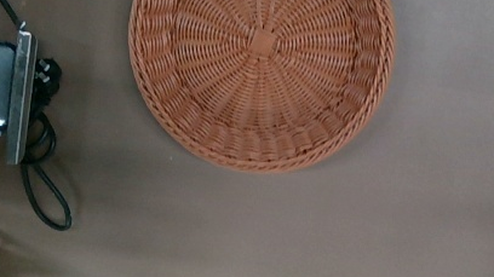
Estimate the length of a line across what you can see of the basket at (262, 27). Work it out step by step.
Physical size ≈ 29.2 cm
Edge pixels: (130, 36), (394, 36)
Apparent size = 394 − 130 = 264 px
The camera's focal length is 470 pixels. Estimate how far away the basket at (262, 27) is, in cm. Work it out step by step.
Distance = focal length × physical size ÷ apparent size = 470 × 29.2 ÷ 264 = 52.0 cm
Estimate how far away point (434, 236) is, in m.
0.639
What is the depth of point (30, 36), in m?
0.498
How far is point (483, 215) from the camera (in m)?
0.629
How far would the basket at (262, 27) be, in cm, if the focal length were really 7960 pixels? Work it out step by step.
Distance = focal length × physical size ÷ apparent size = 7960 × 29.2 ÷ 264 = 880.4 cm
